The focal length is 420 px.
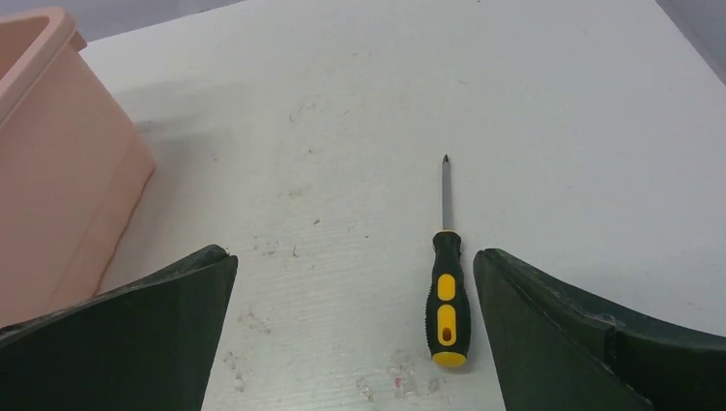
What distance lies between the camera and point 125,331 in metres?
0.083

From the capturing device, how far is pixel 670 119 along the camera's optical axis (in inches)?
11.61

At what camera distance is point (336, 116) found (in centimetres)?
37.4

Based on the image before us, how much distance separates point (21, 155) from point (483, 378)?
308 mm

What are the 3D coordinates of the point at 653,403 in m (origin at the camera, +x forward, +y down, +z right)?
(0.060, 0.029, 0.042)

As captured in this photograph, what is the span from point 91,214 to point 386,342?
0.242 meters

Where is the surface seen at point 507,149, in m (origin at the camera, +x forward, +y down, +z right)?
(0.312, -0.042, 0.107)

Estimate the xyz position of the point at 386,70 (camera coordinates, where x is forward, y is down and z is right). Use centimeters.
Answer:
(39.6, -12.7, 2.2)

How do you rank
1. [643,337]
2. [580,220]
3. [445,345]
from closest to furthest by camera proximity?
[643,337] < [445,345] < [580,220]

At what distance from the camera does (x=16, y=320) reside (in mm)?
256

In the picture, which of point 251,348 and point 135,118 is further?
point 135,118

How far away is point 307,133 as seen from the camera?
1.217 feet

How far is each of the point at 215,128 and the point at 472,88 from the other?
0.794 feet

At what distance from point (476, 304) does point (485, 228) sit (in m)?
0.053

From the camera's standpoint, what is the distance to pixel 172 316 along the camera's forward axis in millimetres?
103

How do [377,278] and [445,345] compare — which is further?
[377,278]

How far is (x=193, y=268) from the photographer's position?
11.9 centimetres

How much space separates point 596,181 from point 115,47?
0.585m

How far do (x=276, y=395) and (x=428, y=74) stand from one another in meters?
0.287

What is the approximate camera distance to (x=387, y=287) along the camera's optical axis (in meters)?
0.272

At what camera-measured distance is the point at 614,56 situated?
13.41 inches

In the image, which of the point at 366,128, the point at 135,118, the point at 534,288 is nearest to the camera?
the point at 534,288

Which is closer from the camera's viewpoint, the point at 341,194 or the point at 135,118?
the point at 341,194
